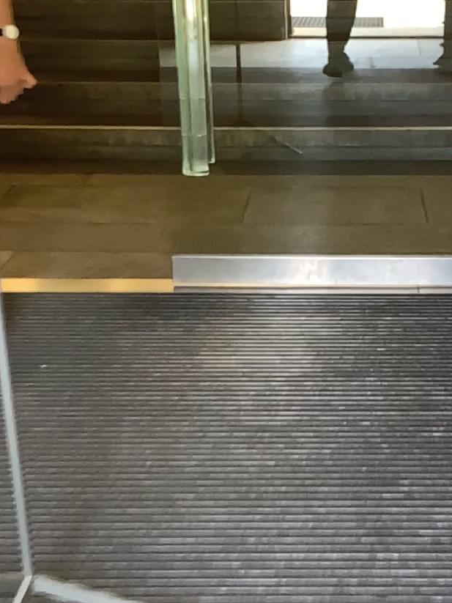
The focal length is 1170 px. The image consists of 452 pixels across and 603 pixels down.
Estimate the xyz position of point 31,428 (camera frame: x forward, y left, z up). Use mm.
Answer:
(3155, 510, -337)

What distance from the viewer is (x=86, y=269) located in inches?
169

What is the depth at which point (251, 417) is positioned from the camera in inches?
125

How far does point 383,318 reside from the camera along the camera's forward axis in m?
3.82

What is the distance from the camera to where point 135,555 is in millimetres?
2566

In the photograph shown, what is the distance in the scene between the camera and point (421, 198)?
482cm

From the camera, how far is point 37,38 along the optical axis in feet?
15.7

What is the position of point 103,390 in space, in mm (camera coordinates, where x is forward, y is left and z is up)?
(3383, 347, -253)

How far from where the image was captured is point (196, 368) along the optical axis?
351 cm

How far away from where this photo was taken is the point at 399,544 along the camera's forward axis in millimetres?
2562

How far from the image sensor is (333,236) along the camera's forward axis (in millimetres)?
4466
